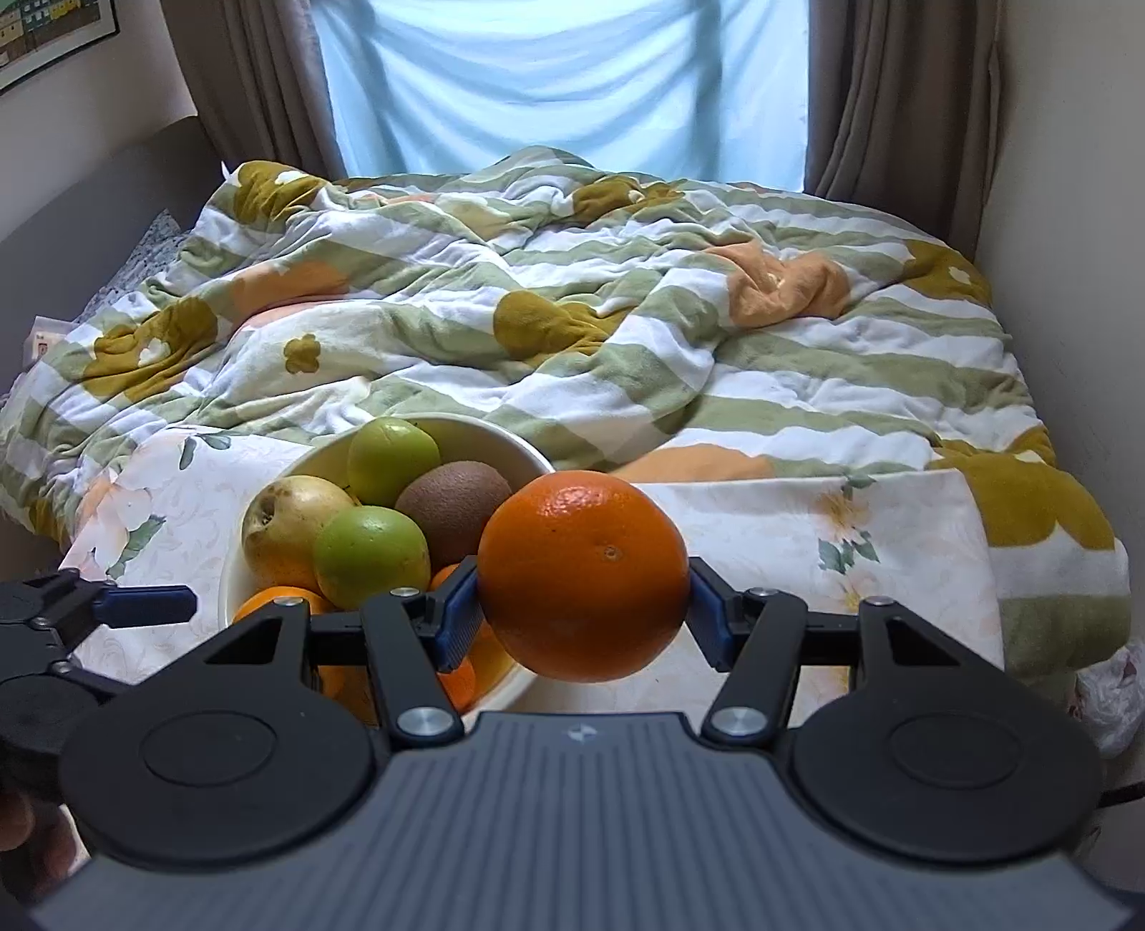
To help someone find the green apple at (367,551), should I tell them to look left of the mandarin at (582,567) in the image?
Answer: Yes.
To make 'the mandarin at (582,567) is ___ the camera than the green apple' true, which would you put in the blank, closer to or farther from?
Answer: Closer to.
From the camera's angle, does the mandarin at (582,567) head right if it's pushed away from the green apple?
Answer: Yes.
With view-space z negative in front of the camera, would the green apple or the mandarin at (582,567) have a z of smaller magnitude? Answer the green apple or the mandarin at (582,567).
Answer: The mandarin.
